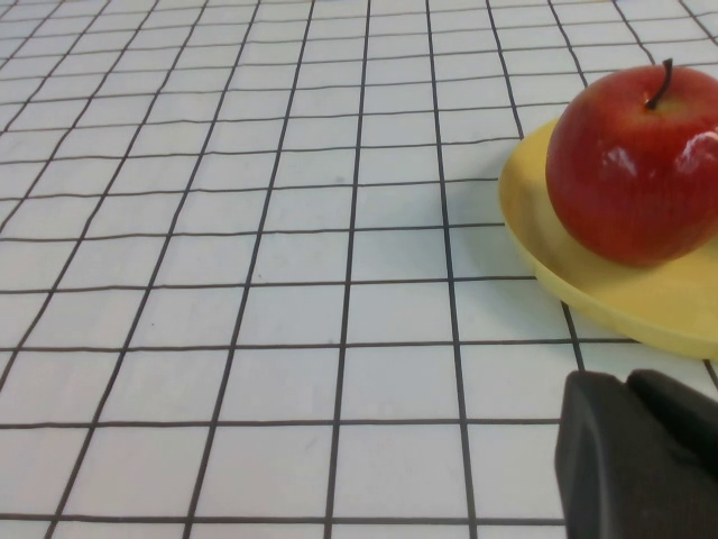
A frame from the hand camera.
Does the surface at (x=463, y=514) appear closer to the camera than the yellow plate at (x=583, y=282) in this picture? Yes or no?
yes
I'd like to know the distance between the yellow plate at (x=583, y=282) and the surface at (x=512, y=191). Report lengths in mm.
roughly 63 mm
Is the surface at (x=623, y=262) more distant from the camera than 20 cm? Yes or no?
yes
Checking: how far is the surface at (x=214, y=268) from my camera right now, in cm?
roughly 33.9 cm
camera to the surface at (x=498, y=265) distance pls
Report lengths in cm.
roughly 32.0 cm
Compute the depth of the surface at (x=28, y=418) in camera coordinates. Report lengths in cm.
roughly 28.1 cm
